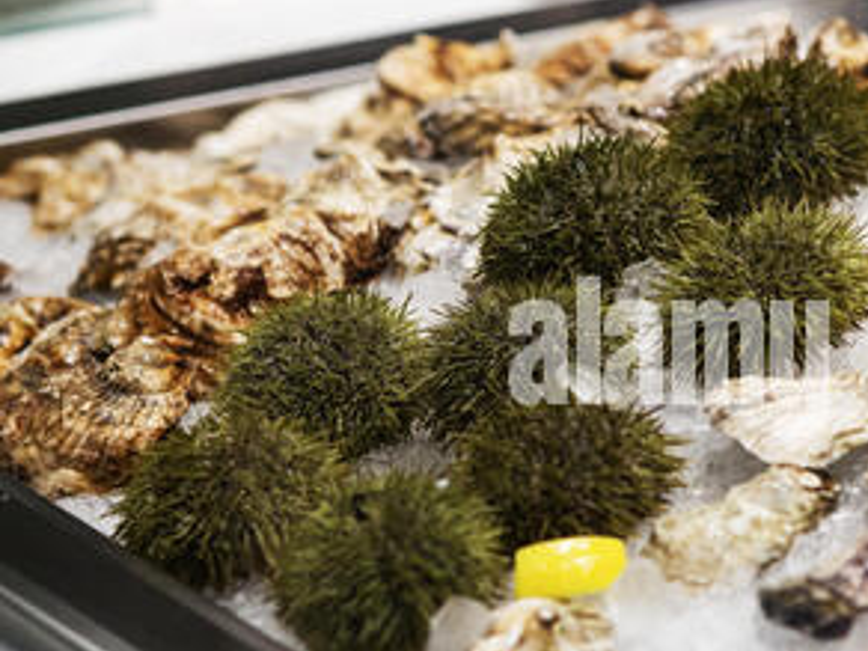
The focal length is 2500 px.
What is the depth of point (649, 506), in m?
0.946
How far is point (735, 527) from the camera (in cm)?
93.6
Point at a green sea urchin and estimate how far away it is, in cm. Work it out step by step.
Location: (384, 569)
Edge pixels: (283, 619), (491, 515)
Size in the image = sqrt((491 - 283)^2 + (619 - 515)^2) = 233 px
Actual size: about 8.3 cm
Depth = focal length * actual size / size in the image = 2500 * 8.3 / 233 = 89.1 cm
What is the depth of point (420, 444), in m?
1.040
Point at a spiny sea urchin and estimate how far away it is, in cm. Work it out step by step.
Location: (590, 212)
Edge pixels: (480, 242), (697, 185)
Size in the image = sqrt((697 - 480)^2 + (242 - 185)^2) = 224 px
Actual size: about 9.4 cm
Depth = focal length * actual size / size in the image = 2500 * 9.4 / 224 = 104.9 cm
